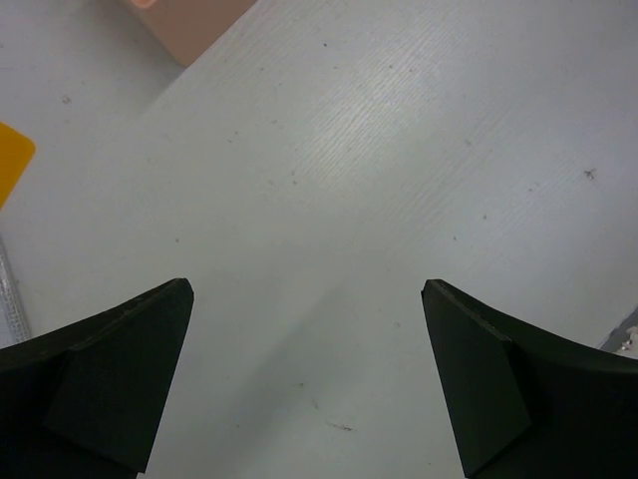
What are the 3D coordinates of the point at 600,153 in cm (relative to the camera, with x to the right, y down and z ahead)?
(23.4, -7.7, 32.3)

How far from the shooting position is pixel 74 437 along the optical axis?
0.266 ft

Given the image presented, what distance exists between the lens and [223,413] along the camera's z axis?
1.032ft

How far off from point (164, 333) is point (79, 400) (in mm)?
44

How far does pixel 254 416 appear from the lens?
1.039 ft

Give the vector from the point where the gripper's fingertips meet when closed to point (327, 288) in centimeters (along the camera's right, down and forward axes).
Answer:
(1.0, 1.9, 16.4)

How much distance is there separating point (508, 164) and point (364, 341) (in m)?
0.188

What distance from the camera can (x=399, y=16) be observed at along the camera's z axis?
0.301m

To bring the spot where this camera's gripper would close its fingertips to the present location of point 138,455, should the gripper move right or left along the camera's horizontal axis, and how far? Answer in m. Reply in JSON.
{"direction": "left", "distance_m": 0.046}

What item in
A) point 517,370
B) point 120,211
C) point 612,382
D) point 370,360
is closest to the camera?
point 612,382

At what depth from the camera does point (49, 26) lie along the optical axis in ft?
0.920

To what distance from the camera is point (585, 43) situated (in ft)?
1.032

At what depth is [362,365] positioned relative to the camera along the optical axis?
1.052 ft

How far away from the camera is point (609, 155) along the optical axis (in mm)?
324

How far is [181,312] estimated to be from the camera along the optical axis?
0.464 ft

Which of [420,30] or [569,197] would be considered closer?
[420,30]

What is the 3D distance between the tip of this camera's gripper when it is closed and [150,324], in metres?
0.057

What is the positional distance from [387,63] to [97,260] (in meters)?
0.271

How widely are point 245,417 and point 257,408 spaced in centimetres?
1.2

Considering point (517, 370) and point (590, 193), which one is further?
point (590, 193)

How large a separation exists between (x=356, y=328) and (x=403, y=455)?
0.120 meters

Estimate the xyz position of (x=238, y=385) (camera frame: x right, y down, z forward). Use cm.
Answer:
(-6.7, 11.4, 31.4)

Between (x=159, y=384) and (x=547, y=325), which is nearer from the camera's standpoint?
(x=159, y=384)

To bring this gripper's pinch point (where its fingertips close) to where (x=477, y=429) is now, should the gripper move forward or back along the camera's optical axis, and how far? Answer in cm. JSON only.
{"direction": "back", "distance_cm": 4.9}

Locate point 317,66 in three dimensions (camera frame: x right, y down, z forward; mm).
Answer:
(-3, -137, 299)

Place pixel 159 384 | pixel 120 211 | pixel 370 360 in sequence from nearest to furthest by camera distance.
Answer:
pixel 159 384, pixel 120 211, pixel 370 360

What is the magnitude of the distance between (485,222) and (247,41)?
23.6 centimetres
